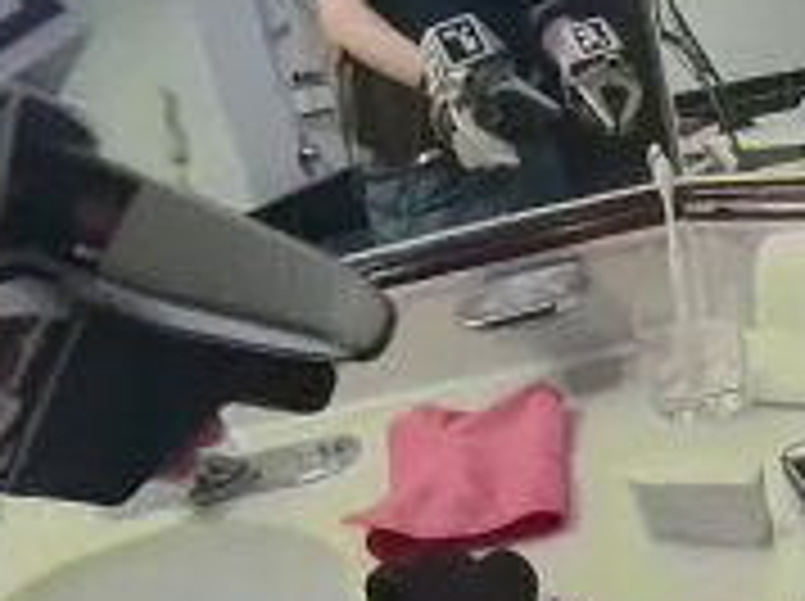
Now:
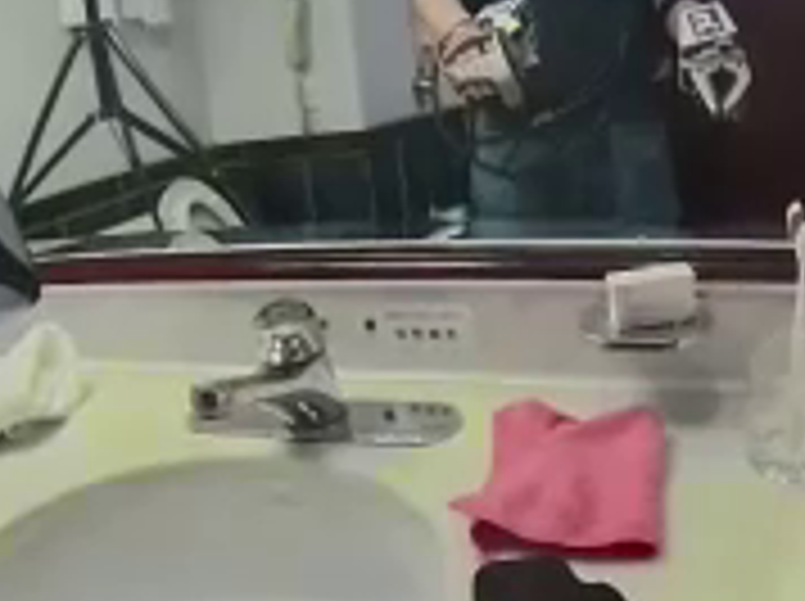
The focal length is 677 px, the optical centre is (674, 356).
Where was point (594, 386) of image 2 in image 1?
[492, 380]
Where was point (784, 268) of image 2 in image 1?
[652, 211]
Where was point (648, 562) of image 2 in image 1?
[557, 531]
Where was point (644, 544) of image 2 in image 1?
[549, 514]
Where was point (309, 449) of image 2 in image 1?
[211, 509]
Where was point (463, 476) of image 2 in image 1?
[361, 495]
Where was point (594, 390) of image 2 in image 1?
[491, 384]
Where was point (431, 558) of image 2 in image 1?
[347, 588]
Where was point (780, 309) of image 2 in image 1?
[656, 253]
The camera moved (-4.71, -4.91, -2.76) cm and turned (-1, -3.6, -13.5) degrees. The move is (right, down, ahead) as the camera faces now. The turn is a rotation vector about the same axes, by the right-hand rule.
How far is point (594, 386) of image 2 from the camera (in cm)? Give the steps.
In image 1: (492, 380)
Lens distortion: small
Without the rotation = (492, 380) rotated by (1, 3.6, 13.5) degrees = (537, 330)
Parallax in x = 537 − 594 = -57 px
Pixels from centre = 537 − 674 = -137 px
Depth = (focal length × move right − pixels from centre × move ahead) ÷ parallax = (677 × (-4.71) − (-137) × (-2.76)) ÷ (-57) = (-3188.67 − 378.12) ÷ (-57) = -3566.79 ÷ (-57) = 62.6 cm
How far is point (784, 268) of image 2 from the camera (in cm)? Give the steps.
In image 1: (652, 211)
Lens distortion: small
Without the rotation = (652, 211) rotated by (1, 3.6, 13.5) degrees = (730, 202)
Parallax in y = 202 − 268 = -66 px
Pixels from centre = 202 − 356 = -154 px
Depth = (focal length × move down − pixels from centre × move ahead) ÷ parallax = (677 × (-4.91) − (-154) × (-2.76)) ÷ (-66) = (-3324.07 − 425.04) ÷ (-66) = -3749.11 ÷ (-66) = 56.8 cm
